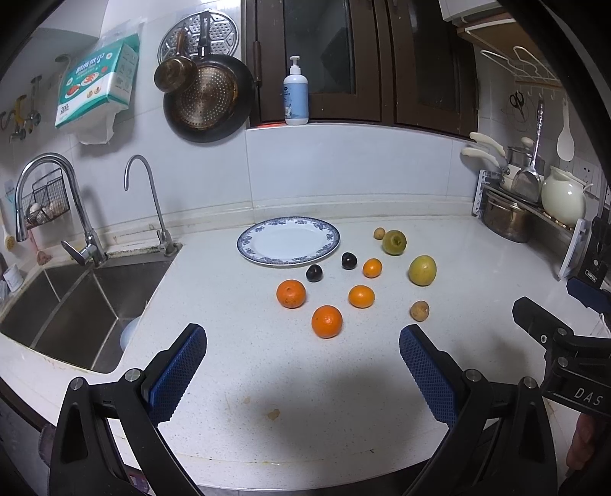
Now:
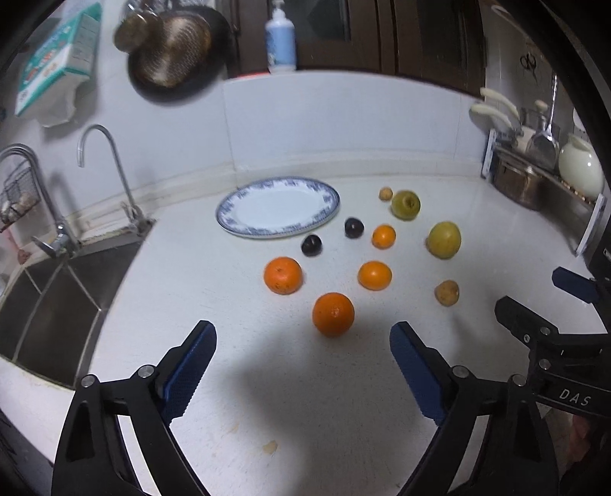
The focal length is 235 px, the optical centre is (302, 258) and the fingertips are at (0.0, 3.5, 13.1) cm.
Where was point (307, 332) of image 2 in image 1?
[307, 335]
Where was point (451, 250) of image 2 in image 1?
[427, 279]
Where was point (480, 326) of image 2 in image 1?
[450, 338]
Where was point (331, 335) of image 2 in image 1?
[324, 337]
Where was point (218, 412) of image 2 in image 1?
[235, 389]
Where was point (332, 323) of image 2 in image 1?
[325, 327]
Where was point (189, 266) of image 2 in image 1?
[215, 284]
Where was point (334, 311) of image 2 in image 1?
[327, 318]
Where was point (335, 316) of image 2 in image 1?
[327, 322]
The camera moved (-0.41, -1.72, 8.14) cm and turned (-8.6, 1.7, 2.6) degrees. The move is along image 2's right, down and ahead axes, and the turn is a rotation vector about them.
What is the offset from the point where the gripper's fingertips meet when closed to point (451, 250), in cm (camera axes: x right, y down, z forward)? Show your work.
Same point in image 1: (427, 279)
Lens distortion: too large to triangulate
Estimated depth: about 26.2 cm
Right of the camera: about 19.4 cm
Down from the camera: about -1.0 cm
From the fingertips = (right, down, depth) - fingertips = (19.4, -1.0, 26.2) - (0.0, 3.5, 13.1) = (19.4, -4.5, 13.1) cm
Between the fingers? no
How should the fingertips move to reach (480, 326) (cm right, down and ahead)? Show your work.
Same point in image 1: (450, 338)
Lens distortion: too large to triangulate
Estimated depth: about 19.5 cm
Right of the camera: about 19.5 cm
Down from the camera: about 7.5 cm
From the fingertips = (right, down, depth) - fingertips = (19.5, 7.5, 19.5) - (0.0, 3.5, 13.1) = (19.5, 4.0, 6.4) cm
Between the fingers? no
